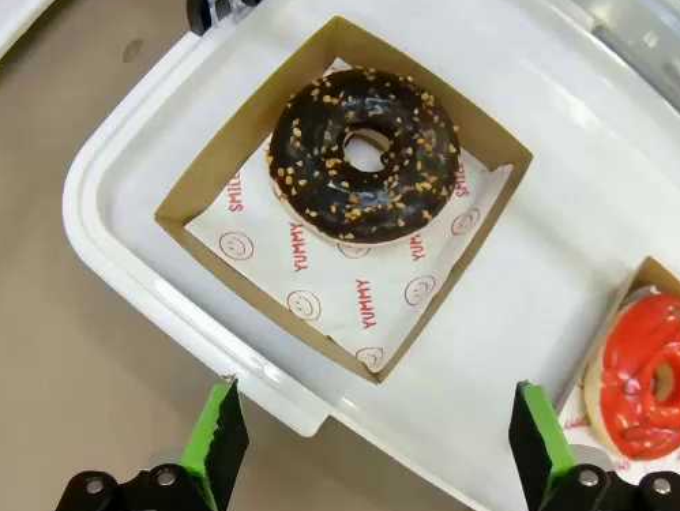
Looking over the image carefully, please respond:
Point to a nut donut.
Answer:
(364, 154)

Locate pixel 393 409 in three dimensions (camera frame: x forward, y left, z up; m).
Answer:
(0.237, -0.026, -0.076)

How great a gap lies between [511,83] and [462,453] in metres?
0.216

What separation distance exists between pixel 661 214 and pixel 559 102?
10.0 centimetres

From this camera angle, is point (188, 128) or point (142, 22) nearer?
point (188, 128)

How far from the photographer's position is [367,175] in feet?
0.742

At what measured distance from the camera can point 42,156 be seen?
10.01 inches

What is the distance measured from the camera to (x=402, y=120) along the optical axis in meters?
0.230

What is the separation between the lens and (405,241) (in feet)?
0.831

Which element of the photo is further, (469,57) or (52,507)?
(469,57)

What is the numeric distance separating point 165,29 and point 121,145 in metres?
0.094

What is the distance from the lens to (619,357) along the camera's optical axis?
22.2cm

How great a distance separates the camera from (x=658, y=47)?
259 mm

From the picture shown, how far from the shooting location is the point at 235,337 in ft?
0.729

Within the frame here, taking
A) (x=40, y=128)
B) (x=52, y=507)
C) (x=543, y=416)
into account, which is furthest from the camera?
(x=40, y=128)

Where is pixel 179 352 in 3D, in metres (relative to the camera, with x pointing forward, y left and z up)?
(0.244, 0.083, -0.050)

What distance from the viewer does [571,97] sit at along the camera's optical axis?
0.282 meters

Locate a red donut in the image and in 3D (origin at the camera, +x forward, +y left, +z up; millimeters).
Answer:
[653,379], at (226, -170, -68)

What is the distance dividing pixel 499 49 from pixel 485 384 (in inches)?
8.00
